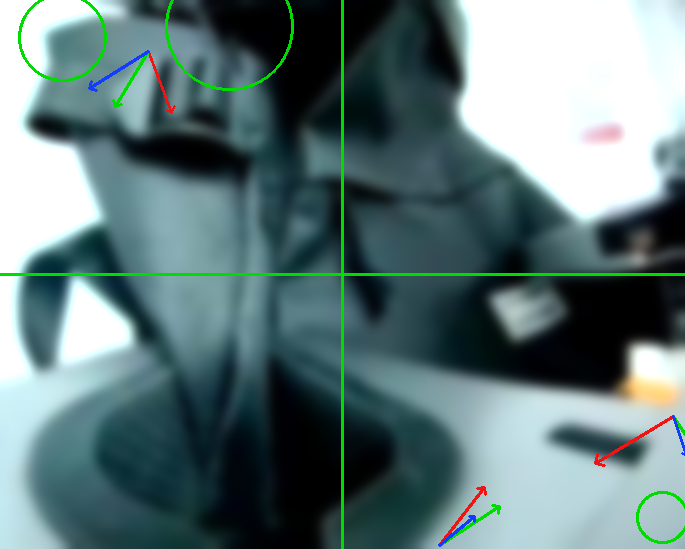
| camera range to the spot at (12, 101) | 12.2 inches. |
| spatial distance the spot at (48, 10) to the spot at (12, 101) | 7.0 inches. |
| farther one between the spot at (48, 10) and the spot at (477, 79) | The spot at (477, 79). |
